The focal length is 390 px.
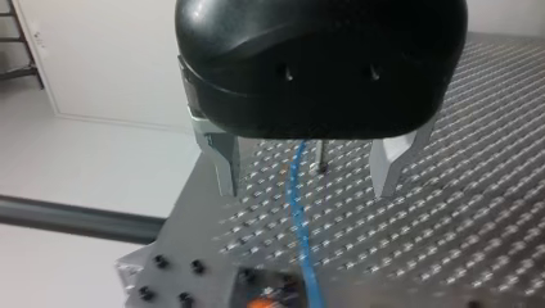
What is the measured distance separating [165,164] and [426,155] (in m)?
1.22

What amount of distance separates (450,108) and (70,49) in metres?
1.46

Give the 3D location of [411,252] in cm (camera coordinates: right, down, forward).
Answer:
(11.7, 7.7, 33.6)

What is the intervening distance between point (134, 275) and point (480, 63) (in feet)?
2.09

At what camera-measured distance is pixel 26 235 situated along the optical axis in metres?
1.25

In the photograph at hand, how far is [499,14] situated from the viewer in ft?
3.24

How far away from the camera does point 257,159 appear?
0.43 meters

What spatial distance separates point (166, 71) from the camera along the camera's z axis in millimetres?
1510

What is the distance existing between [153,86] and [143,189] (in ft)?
1.42

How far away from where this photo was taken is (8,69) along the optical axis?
6.145 ft

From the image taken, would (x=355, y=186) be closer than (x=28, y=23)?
Yes

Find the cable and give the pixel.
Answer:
(296, 198)

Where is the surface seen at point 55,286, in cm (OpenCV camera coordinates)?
(-62.2, 35.2, 110.9)

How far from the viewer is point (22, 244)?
1.22 m

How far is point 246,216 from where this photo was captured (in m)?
0.36

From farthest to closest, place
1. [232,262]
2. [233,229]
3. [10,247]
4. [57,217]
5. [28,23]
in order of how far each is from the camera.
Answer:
[28,23] > [10,247] > [57,217] > [233,229] > [232,262]

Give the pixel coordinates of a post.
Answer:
(319, 157)

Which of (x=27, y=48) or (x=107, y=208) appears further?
(x=27, y=48)

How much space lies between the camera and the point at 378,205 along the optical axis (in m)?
0.38
